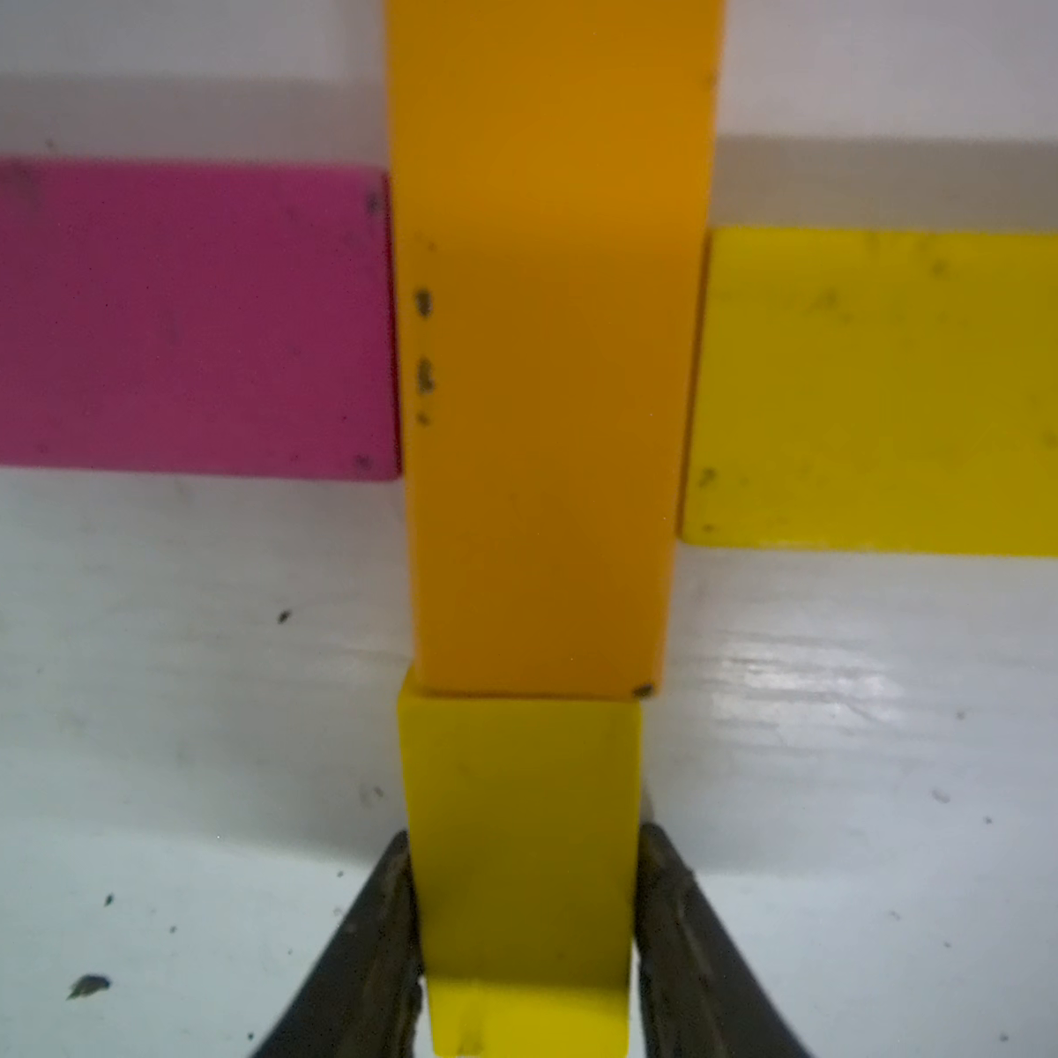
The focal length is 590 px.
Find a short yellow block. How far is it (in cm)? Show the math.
Position in the image: (525, 826)
Endpoints: (413, 864), (636, 864)
Size in the image = 636 - 413 = 223 px
Real size ~ 3.0 cm
Depth = focal length * real size / size in the image = 590 * 3.0 / 223 = 7.9 cm
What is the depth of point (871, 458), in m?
0.06
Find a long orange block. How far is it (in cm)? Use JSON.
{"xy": [547, 367], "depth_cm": 5.9}
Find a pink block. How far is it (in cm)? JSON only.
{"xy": [96, 316], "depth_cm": 5.9}
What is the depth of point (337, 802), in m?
0.10
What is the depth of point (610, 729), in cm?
7.2
